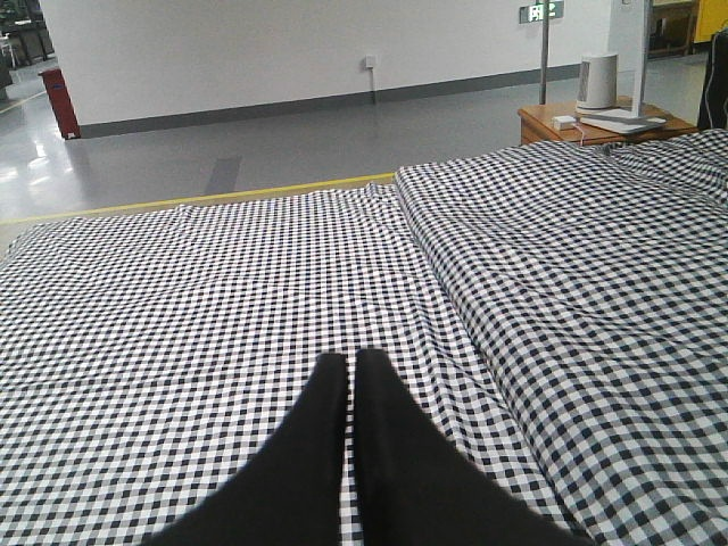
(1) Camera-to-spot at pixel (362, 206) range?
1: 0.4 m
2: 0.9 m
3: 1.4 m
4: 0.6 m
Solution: 3
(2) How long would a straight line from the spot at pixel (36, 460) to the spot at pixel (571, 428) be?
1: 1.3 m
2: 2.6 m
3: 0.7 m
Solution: 3
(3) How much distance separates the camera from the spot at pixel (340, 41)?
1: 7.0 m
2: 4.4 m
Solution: 2
